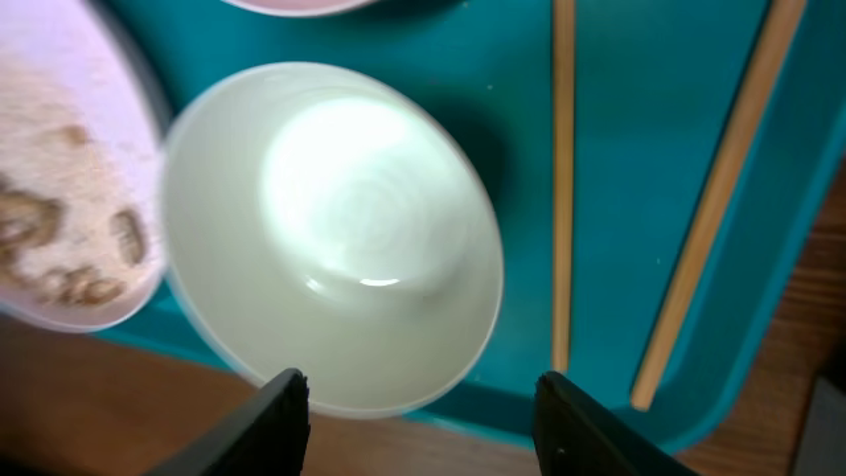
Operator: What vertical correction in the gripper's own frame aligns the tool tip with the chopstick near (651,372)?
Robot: down by 1.8 in
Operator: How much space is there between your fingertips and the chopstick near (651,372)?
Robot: 4.6 in
